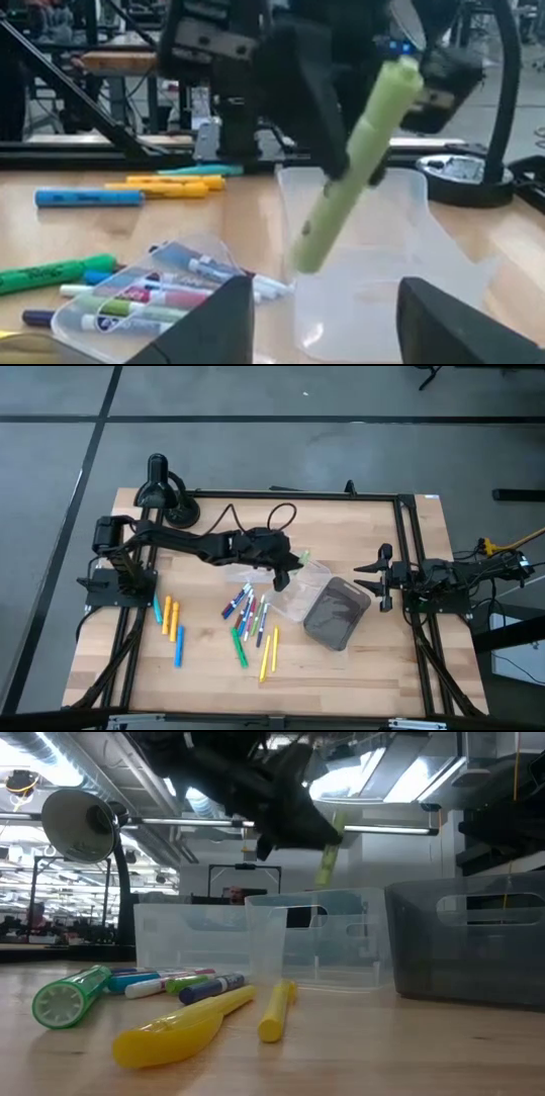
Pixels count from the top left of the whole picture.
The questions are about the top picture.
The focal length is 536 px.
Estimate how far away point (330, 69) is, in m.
0.268
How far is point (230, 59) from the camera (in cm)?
28.3
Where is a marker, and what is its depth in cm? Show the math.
Position in the image: (352, 171)
Edge pixels: (297, 273), (413, 59)
Size in the image = sqrt((413 - 297)**2 + (273 - 59)**2) = 243 px
True size ~ 10.1 cm
Distance from the camera = focal length * true size / size in the image = 536 * 10.1 / 243 = 22.3 cm
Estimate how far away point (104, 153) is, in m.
0.772
